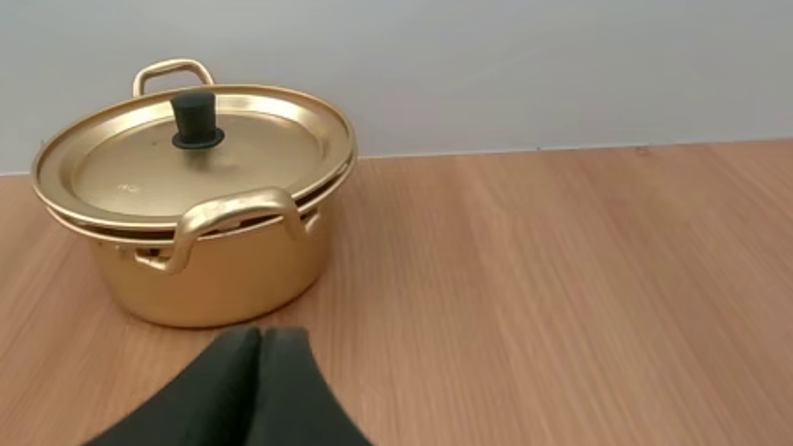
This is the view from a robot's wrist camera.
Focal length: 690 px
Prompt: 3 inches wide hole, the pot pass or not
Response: No.

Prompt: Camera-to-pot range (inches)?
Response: 13 inches.

